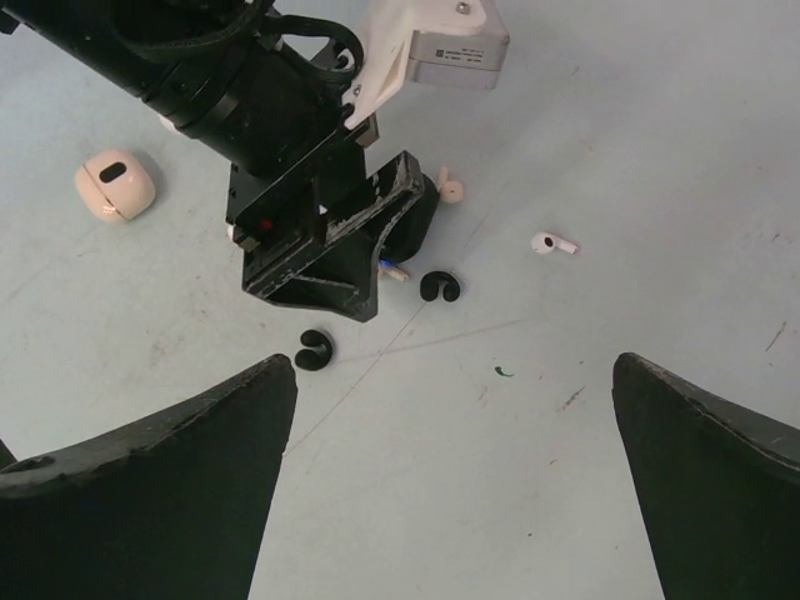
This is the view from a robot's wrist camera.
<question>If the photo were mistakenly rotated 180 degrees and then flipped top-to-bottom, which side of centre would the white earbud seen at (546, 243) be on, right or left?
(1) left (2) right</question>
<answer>(1) left</answer>
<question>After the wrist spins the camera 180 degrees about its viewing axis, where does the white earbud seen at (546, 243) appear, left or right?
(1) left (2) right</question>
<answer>(1) left</answer>
